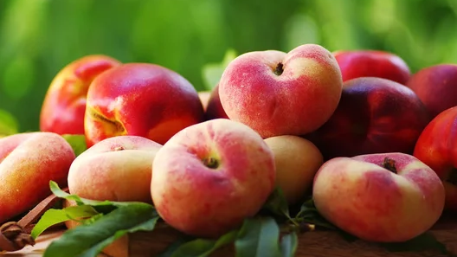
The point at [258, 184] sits 47.4 centimetres from the camera.
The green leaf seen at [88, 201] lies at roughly 49.0 centimetres from the camera.
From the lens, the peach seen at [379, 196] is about 47.3 centimetres away.
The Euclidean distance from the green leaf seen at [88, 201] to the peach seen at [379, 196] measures 14.9 centimetres.
